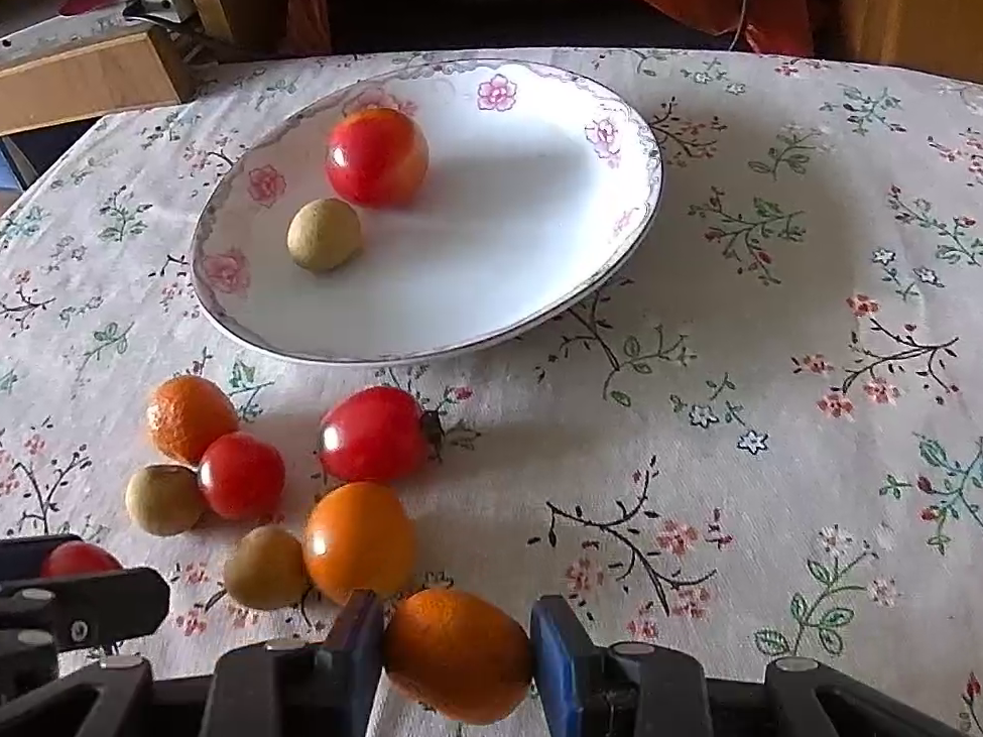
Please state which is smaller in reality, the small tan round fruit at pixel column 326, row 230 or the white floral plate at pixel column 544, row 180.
small tan round fruit
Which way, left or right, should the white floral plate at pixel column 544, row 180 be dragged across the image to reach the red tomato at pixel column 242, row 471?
left
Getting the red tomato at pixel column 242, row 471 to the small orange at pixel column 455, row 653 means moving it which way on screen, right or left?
right
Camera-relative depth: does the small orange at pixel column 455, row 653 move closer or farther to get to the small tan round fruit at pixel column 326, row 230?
farther
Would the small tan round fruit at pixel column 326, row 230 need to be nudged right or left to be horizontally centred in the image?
right
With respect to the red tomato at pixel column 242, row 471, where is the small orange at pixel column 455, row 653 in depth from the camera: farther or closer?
closer
